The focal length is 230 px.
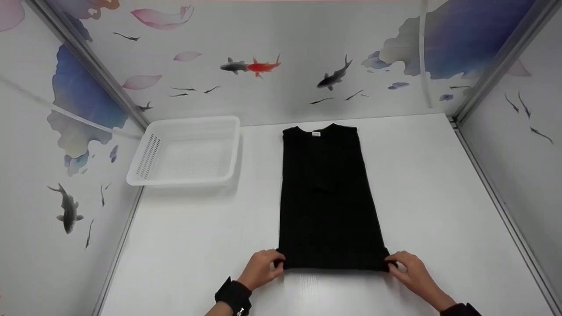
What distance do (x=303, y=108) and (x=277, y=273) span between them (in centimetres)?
56.1

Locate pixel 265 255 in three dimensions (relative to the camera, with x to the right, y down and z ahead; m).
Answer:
(-0.026, 0.229, 0.545)

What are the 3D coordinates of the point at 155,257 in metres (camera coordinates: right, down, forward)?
(-0.359, 0.296, 0.691)

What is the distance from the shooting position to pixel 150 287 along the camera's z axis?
0.65 metres

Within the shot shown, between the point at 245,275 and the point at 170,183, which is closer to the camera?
the point at 245,275

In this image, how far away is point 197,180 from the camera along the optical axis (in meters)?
0.83

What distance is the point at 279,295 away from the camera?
0.60 metres

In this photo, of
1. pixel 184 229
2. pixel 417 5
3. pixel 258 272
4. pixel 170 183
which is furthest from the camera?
pixel 170 183

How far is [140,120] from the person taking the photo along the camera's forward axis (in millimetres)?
870

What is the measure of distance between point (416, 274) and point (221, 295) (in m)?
0.42

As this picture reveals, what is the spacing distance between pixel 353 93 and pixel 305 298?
0.66 m

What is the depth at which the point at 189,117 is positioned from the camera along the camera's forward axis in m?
0.87

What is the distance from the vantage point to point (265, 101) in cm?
84.1

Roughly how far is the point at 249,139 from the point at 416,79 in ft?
2.00

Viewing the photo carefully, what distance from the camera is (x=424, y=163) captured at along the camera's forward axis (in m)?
0.76

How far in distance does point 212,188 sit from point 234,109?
11.71 inches

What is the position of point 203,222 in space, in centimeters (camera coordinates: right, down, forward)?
(-23.0, 20.6, 73.4)

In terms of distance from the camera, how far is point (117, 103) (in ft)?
2.60

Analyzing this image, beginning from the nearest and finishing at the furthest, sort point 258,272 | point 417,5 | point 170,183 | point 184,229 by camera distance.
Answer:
point 258,272, point 417,5, point 184,229, point 170,183

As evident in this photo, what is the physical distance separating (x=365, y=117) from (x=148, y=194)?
832mm

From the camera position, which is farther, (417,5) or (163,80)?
(163,80)

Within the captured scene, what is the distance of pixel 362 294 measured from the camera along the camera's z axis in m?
0.58
